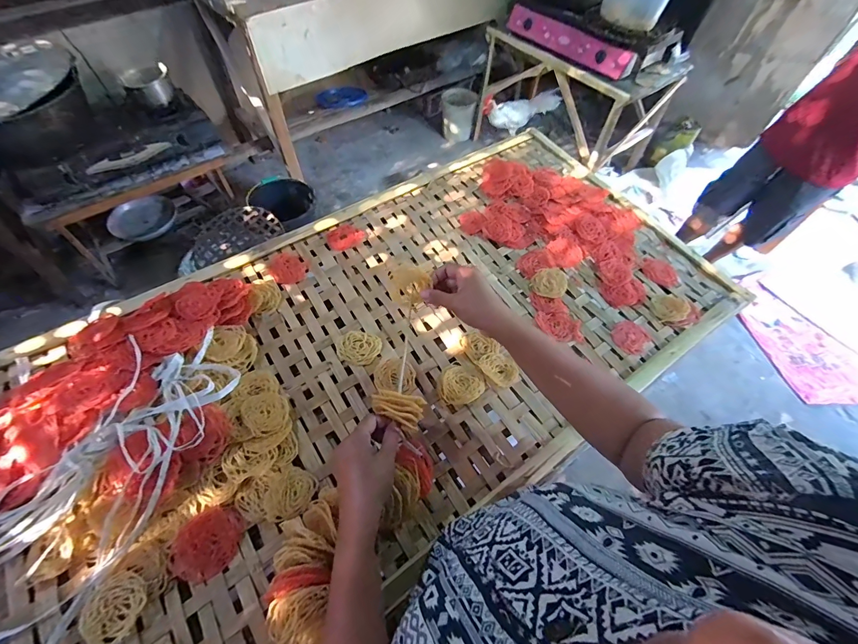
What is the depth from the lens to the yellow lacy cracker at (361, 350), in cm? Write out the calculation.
Opposite edges: (335, 346), (382, 346)
Real size parallel to the image plane ≈ 7.7 cm
Size in pixels = 382 - 335 = 47 px
Focal length ≈ 370 px
Depth = focal length * real size / size in pixels = 370 * 7.7 / 47 = 60.6 cm
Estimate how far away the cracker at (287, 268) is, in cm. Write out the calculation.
Opposite edges: (266, 267), (307, 267)
Real size parallel to the image plane ≈ 7.7 cm
Size in pixels = 307 - 266 = 41 px
Depth = focal length * real size / size in pixels = 370 * 7.7 / 41 = 69.5 cm
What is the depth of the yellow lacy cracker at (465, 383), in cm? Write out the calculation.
Opposite edges: (437, 386), (486, 386)
Real size parallel to the image plane ≈ 7.7 cm
Size in pixels = 486 - 437 = 49 px
Depth = focal length * real size / size in pixels = 370 * 7.7 / 49 = 58.1 cm
